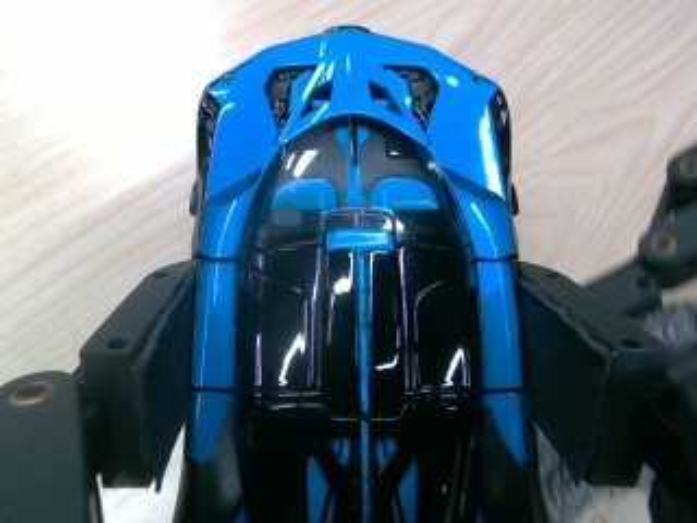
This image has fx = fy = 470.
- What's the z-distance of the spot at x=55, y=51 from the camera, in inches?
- 9.8 in, roughly.
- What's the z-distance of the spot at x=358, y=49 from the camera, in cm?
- Roughly 9.8 cm.
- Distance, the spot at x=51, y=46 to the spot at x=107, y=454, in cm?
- Around 27.3 cm.
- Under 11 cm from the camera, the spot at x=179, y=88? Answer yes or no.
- no
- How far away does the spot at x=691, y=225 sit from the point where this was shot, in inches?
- The depth is 4.8 in.
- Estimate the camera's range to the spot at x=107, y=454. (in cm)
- I'd estimate 6.3 cm.
